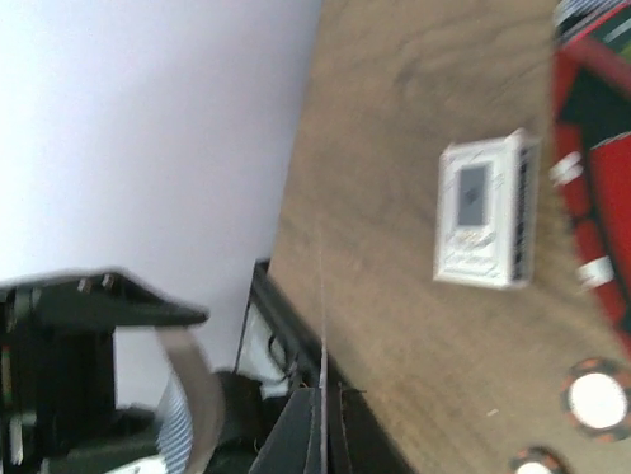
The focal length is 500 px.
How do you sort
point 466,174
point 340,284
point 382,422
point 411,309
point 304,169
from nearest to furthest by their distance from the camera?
1. point 466,174
2. point 411,309
3. point 382,422
4. point 340,284
5. point 304,169

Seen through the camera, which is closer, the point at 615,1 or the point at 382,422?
the point at 615,1

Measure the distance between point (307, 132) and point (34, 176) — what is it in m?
0.332

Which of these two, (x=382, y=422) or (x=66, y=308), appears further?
(x=382, y=422)

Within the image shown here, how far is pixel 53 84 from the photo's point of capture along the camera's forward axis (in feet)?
1.857

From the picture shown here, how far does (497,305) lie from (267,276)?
0.425 m

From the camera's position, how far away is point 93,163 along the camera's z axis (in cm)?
61.3

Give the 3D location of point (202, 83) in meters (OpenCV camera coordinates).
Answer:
(-0.143, -0.195, 0.629)

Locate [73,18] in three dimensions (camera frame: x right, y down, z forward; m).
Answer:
(-0.271, -0.244, 0.549)

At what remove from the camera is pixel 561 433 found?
10.65 inches

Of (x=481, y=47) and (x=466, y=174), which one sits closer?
(x=466, y=174)

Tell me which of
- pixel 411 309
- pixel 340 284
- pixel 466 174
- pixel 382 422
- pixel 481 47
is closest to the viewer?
pixel 466 174

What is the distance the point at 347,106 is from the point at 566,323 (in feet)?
1.061

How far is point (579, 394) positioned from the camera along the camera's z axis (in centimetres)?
26.0

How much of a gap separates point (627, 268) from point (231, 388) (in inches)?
12.89

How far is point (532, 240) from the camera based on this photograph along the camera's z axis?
295 mm

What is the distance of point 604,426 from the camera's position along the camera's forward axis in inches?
9.72

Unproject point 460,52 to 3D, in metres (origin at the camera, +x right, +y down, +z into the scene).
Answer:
(0.107, -0.136, 0.364)

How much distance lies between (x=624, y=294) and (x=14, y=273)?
2.153ft

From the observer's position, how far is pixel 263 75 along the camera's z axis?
2.148ft

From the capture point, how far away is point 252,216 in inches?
28.46

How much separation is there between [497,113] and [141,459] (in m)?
0.295

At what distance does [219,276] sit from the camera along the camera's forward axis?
0.739 meters
